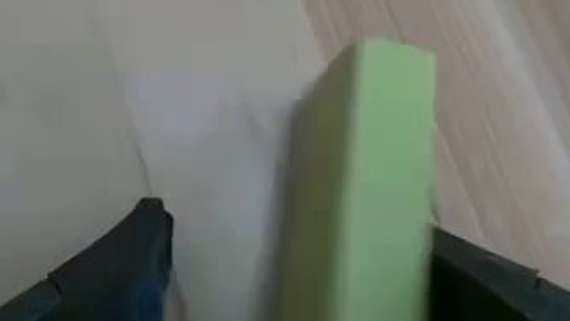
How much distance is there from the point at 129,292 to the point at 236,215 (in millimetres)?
34

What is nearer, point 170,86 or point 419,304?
point 419,304

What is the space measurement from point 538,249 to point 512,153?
0.020 m

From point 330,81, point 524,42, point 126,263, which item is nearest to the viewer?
point 126,263

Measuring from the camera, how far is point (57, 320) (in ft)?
0.204

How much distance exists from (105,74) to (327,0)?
0.049 meters

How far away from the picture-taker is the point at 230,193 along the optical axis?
10.8 cm

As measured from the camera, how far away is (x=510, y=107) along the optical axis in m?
0.125

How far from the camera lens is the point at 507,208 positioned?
12.0 cm

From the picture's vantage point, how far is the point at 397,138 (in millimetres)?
92

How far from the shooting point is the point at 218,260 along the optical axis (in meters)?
0.106

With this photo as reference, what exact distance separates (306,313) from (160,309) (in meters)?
0.026

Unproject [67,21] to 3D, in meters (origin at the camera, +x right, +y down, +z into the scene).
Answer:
(-0.044, -0.028, 0.108)

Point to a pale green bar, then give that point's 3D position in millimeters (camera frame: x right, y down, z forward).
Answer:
(356, 237), at (10, 11, 86)

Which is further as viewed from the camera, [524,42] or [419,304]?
[524,42]

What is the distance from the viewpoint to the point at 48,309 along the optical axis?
64mm

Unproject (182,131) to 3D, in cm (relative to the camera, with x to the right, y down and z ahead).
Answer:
(-2.0, -0.6, 10.9)

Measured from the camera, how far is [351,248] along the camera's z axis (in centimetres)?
8.6
